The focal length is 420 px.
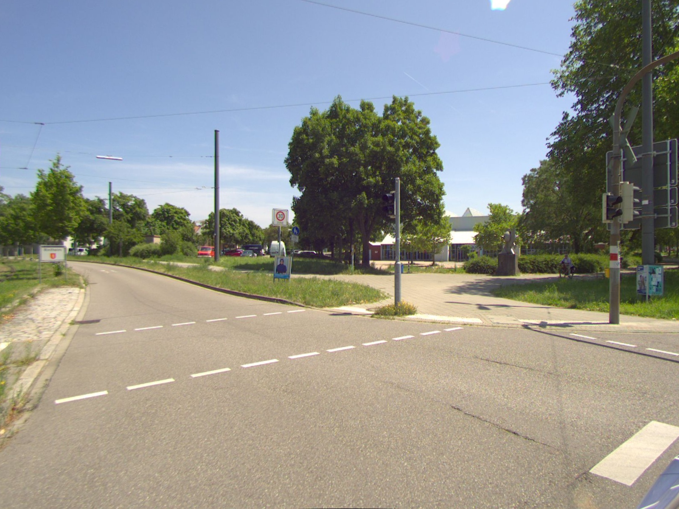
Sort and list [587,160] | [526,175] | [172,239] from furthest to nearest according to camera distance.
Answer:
[172,239] > [526,175] > [587,160]

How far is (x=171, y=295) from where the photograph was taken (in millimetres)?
14901

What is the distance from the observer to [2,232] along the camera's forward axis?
5851cm

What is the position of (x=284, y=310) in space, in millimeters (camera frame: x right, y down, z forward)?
(-1380, 1362, 10655)

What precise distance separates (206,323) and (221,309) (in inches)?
82.2

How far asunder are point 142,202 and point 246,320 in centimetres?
7307

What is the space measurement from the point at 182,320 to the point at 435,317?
18.6 ft

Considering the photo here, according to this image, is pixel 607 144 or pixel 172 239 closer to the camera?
pixel 607 144

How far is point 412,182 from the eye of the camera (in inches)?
1117

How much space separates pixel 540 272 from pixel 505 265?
314 centimetres

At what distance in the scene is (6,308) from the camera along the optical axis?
10216 millimetres

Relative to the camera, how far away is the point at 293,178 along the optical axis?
1242 inches

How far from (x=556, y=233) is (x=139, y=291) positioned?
39191mm

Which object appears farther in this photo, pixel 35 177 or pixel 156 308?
pixel 35 177

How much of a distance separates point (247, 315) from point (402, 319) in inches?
144

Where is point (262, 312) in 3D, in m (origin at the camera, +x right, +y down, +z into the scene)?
(-1.90, 1.37, 10.44)

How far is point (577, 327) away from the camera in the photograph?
8.60 meters

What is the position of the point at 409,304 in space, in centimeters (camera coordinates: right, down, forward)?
(198, 135, 1184)

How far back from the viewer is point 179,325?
8.80 meters

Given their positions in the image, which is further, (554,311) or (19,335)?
(554,311)

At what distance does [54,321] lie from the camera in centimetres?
953

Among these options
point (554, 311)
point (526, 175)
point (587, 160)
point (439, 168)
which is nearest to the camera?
point (554, 311)

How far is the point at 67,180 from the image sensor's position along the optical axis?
23.4 meters
